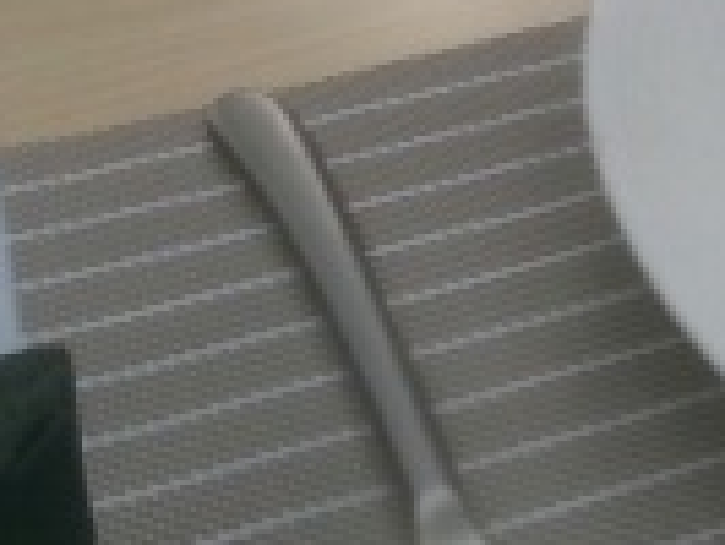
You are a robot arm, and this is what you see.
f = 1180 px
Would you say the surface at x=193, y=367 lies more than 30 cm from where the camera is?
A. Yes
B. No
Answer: B
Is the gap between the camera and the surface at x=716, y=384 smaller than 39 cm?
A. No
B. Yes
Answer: B
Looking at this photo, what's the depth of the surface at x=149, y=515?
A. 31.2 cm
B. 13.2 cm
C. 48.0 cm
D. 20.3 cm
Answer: D
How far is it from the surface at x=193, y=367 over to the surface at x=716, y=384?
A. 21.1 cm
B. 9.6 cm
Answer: B
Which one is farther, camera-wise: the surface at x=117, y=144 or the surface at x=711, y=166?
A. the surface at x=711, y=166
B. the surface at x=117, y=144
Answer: B
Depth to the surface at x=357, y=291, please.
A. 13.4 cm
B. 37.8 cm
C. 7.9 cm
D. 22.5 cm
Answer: D
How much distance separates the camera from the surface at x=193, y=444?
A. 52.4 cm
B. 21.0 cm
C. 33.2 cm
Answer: B
